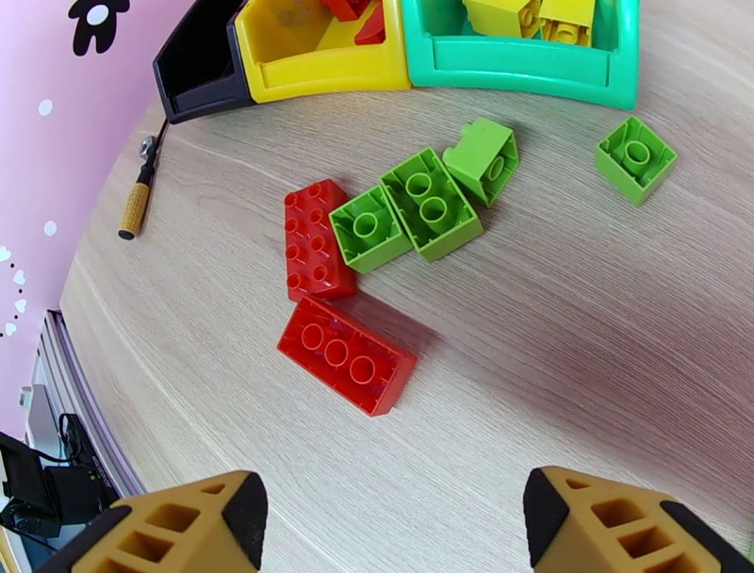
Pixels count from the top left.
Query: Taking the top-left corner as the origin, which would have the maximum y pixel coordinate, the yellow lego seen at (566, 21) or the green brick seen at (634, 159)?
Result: The green brick
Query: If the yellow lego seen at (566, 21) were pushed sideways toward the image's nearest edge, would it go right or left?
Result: Right
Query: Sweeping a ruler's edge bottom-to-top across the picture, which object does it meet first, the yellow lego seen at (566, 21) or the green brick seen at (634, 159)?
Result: The green brick
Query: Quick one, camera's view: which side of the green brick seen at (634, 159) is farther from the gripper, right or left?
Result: Right
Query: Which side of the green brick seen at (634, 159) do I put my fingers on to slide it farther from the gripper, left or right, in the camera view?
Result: Left
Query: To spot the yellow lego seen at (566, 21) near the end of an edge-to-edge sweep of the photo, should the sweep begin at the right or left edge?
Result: Left
